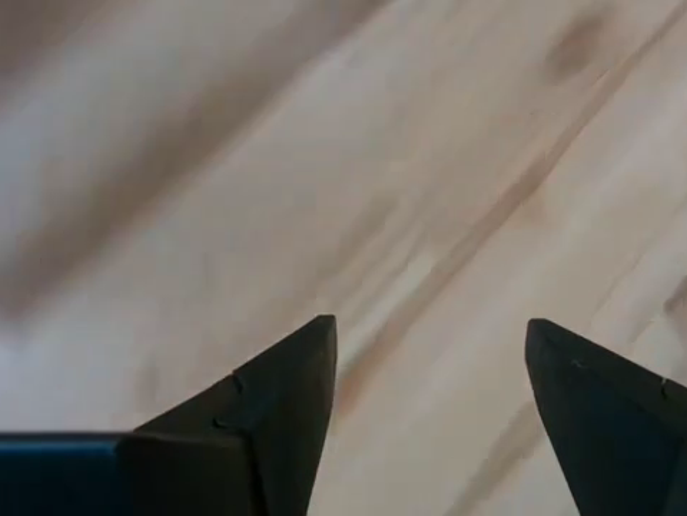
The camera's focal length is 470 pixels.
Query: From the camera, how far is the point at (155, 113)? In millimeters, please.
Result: 142 mm
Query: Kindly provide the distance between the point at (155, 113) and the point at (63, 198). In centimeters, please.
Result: 3.5 cm
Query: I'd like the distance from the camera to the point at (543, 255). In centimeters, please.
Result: 21.0 cm
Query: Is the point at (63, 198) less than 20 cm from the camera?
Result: yes
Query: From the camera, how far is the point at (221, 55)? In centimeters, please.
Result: 14.5 cm
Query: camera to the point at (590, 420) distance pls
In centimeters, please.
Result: 7.2 cm
